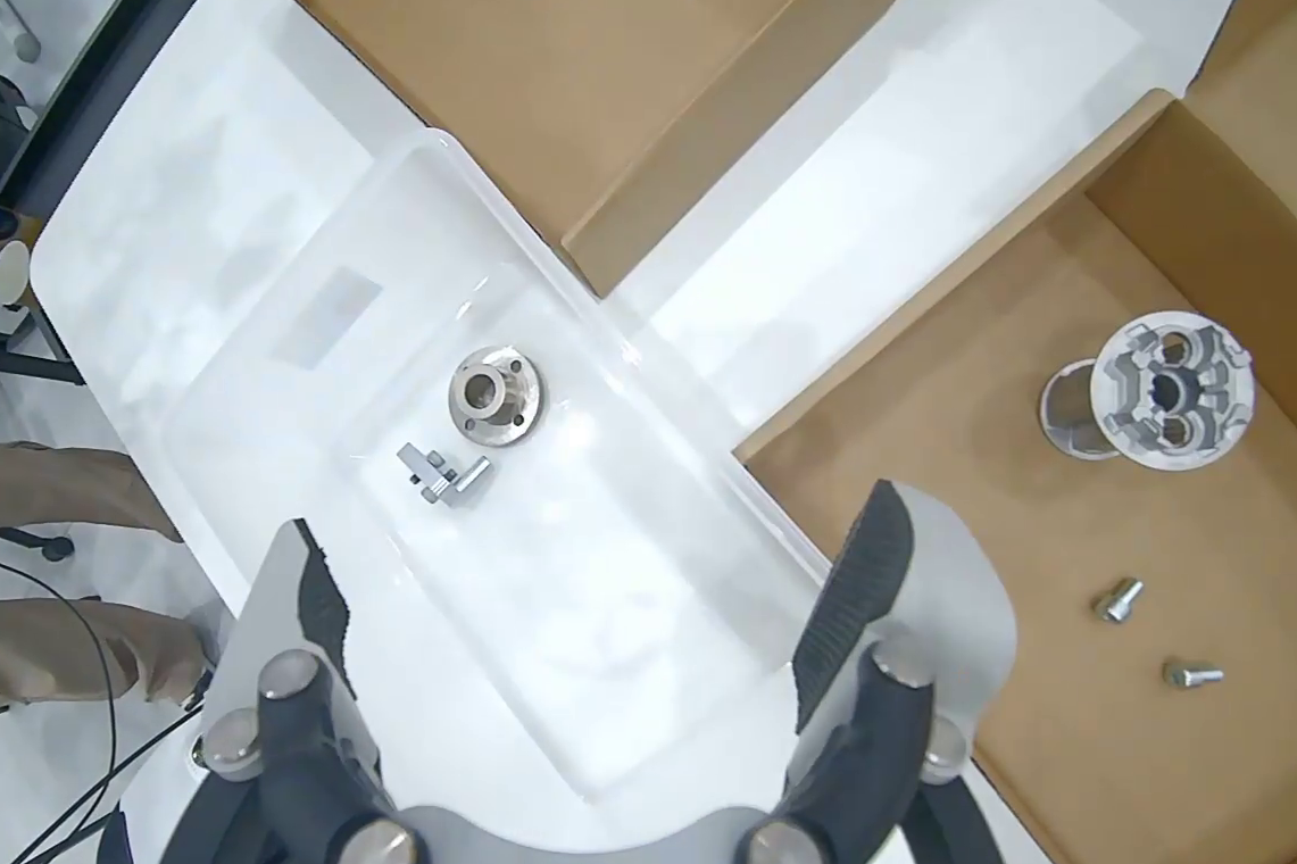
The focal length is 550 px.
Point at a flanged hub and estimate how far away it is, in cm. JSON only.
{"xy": [495, 397], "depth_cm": 29.2}
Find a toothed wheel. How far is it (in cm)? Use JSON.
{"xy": [1178, 392], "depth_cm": 18.2}
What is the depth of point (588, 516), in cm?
30.0
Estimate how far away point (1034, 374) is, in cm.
24.0
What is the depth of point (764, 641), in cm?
27.7
